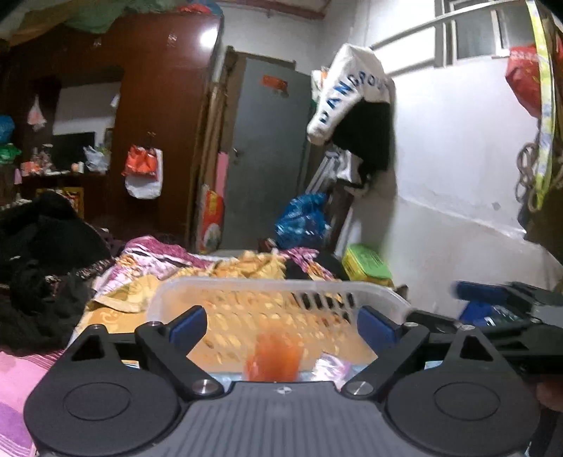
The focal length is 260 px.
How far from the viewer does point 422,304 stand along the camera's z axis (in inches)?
38.38

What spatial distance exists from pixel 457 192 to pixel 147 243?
134.6cm

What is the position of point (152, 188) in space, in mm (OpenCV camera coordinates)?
(-1098, -527, 1986)

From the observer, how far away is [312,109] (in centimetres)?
242.2

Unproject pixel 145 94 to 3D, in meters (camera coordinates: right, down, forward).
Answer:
(-1.169, -1.336, 1.724)

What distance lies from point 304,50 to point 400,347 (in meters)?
3.194

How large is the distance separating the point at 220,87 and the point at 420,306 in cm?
257.8

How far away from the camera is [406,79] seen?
1.059 meters

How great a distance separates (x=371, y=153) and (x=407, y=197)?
282mm

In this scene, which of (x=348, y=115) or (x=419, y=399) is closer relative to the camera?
(x=419, y=399)

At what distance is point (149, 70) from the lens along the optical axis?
164.6cm

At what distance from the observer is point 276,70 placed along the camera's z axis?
2169mm

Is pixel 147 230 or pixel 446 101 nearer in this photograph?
pixel 446 101

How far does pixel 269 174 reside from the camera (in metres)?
2.559

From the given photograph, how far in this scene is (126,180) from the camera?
191.5 centimetres

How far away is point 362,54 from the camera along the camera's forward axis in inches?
40.10

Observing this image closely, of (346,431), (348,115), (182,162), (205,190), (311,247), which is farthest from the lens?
(205,190)

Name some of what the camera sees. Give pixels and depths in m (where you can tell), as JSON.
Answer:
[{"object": "orange bottle", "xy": [273, 359]}, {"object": "white plastic basket", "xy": [274, 287], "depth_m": 0.294}]
